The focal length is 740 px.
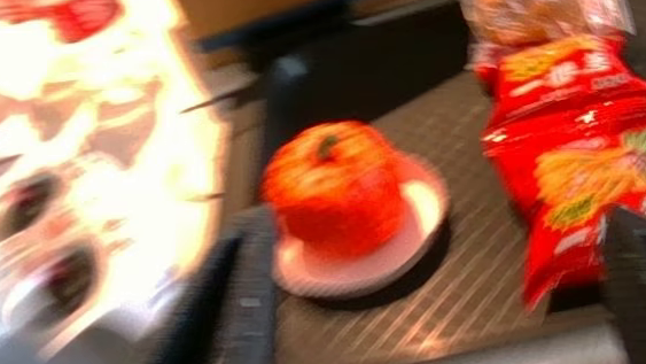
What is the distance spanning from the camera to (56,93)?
0.699m

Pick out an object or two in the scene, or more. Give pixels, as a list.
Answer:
- small white dish [412,234]

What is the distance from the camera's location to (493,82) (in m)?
0.470

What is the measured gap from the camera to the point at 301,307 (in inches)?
16.11

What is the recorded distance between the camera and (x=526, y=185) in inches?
14.63

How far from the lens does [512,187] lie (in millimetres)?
378

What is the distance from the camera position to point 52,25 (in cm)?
72.2
